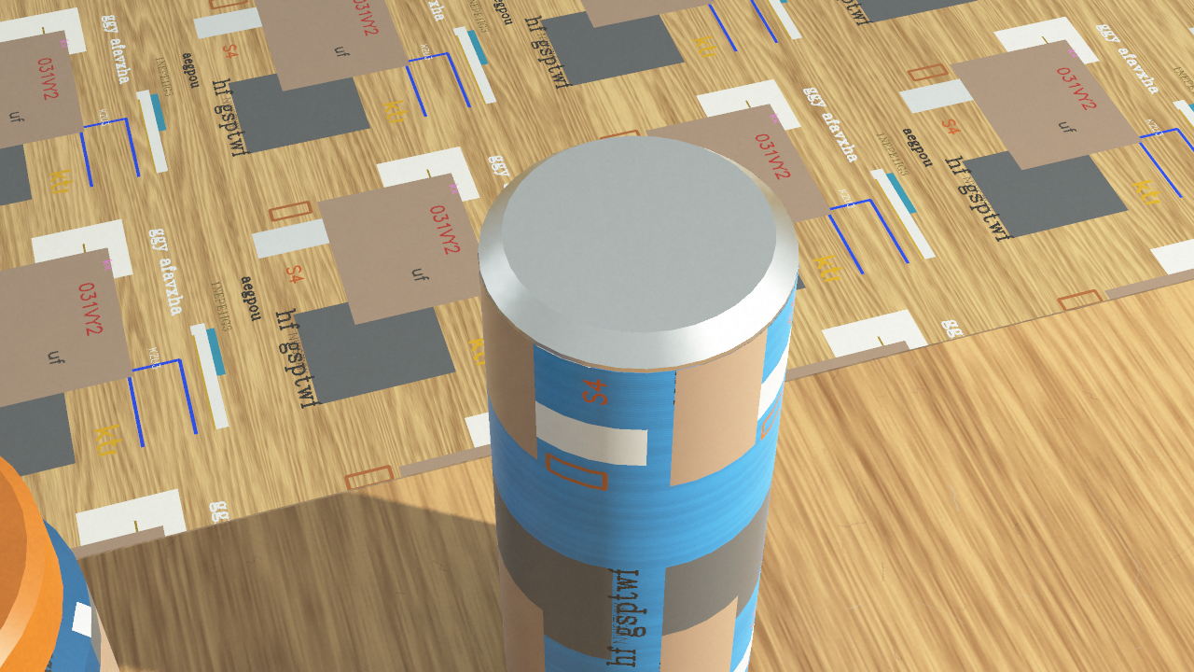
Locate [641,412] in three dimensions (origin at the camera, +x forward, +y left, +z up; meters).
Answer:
(0.291, -0.007, -0.012)

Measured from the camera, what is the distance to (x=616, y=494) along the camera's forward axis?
30.8 cm

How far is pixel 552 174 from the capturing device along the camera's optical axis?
1.004ft

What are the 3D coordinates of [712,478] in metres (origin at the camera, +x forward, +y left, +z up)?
(0.310, -0.020, -0.024)

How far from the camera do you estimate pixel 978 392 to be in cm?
44.8

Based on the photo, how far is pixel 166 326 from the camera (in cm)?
138.4

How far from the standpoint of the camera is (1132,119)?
154.1 centimetres

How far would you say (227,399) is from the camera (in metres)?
1.337

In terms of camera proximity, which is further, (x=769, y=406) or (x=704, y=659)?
(x=704, y=659)

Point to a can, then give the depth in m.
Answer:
(633, 402), 0.289 m

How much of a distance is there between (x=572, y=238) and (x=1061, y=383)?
0.197 m

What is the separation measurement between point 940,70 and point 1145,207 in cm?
22.2

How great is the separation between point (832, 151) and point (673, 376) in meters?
1.253

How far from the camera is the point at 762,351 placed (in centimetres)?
29.4

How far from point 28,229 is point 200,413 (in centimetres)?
25.0

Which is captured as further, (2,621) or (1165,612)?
(1165,612)

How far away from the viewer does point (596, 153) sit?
309mm

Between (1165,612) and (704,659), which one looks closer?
(704,659)
